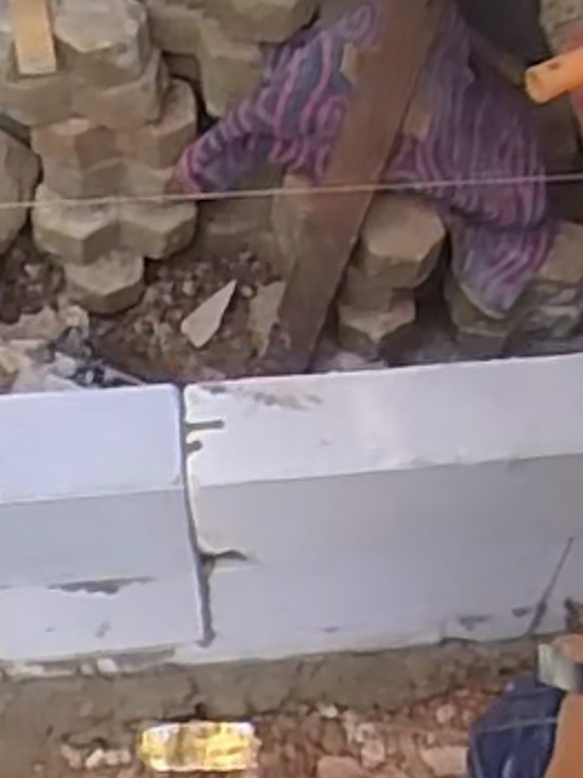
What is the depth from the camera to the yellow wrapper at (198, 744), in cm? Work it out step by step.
Edges: (137, 746), (258, 746)
Real span parallel to the image plane: about 14.4 cm
Apparent span = 258 - 137 = 121 px
Focal length: about 1230 px
Depth = focal length * real span / apparent span = 1230 * 14.4 / 121 = 146.4 cm
